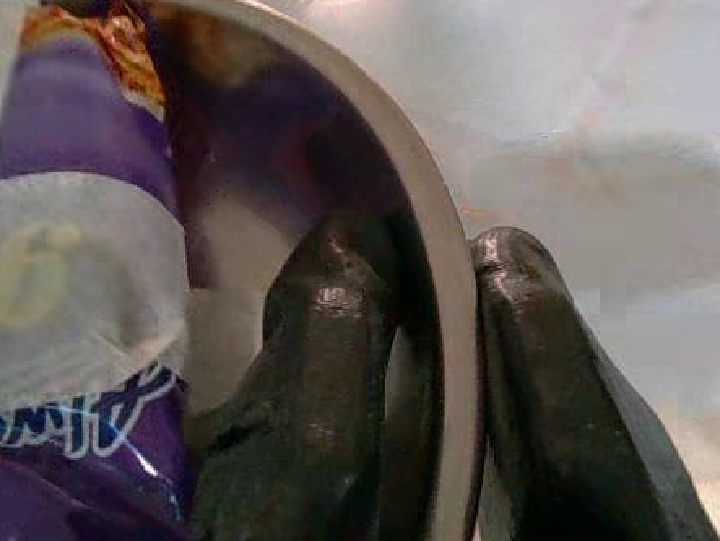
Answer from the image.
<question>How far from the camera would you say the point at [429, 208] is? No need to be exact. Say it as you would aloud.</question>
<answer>Four inches</answer>
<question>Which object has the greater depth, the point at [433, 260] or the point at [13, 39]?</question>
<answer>The point at [13, 39]</answer>
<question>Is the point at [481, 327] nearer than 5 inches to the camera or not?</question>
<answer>Yes</answer>
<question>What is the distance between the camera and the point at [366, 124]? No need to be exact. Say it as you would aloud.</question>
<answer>Four inches</answer>
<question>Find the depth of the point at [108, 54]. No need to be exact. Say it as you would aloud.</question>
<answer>Five inches</answer>
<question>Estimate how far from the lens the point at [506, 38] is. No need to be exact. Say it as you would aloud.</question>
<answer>Eight inches</answer>
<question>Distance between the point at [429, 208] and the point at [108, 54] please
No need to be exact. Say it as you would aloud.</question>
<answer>Three inches</answer>
